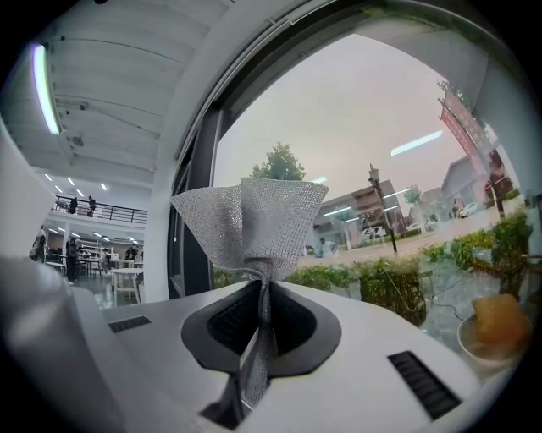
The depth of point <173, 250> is 42.1 in.
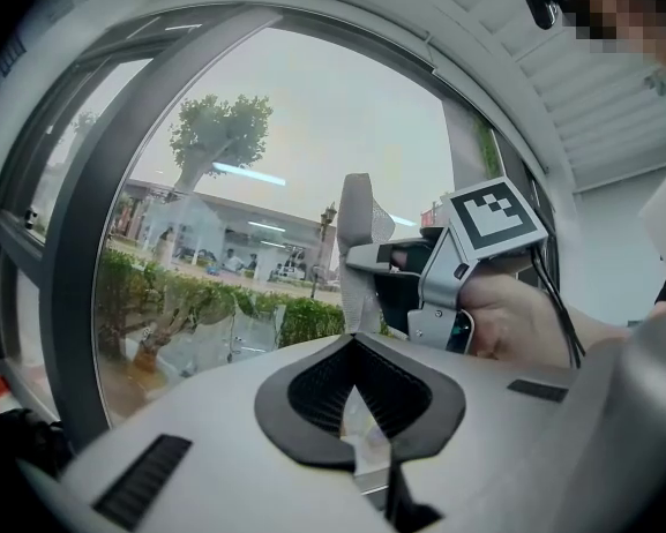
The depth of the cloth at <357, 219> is 7.6 in.
